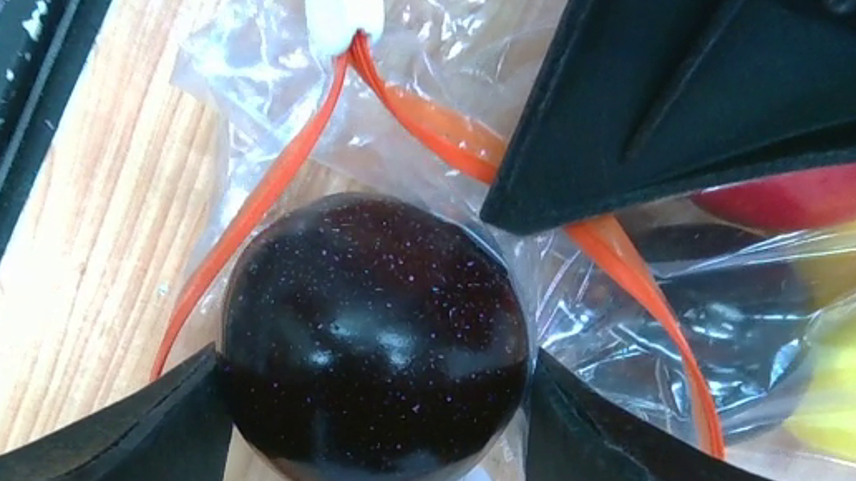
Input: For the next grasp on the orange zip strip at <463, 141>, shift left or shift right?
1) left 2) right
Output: 2
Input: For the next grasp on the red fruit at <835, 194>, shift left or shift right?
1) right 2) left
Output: 1
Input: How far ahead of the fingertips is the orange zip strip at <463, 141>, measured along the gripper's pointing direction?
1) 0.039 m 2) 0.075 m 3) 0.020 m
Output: 1
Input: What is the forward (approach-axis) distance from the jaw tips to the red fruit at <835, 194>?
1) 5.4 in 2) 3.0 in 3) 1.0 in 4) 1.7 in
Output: 4
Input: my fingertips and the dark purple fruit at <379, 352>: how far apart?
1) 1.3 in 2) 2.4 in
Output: 1
